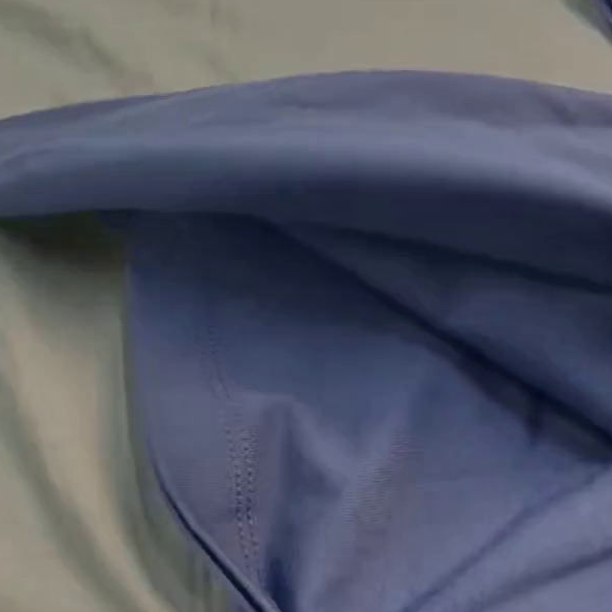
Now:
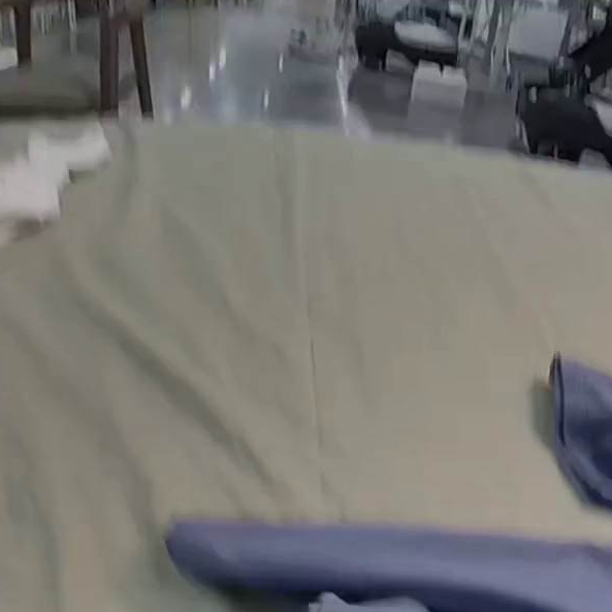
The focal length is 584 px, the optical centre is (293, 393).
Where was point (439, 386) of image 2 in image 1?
out of view
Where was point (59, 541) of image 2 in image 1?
out of view
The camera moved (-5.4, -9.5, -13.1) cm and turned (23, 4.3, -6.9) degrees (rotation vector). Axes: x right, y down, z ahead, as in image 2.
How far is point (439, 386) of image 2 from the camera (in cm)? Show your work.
In image 1: out of view, so can't triangulate
Estimated depth ≈ 42.7 cm
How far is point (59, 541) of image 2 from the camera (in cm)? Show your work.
In image 1: out of view, so can't triangulate
Estimated depth ≈ 30.5 cm
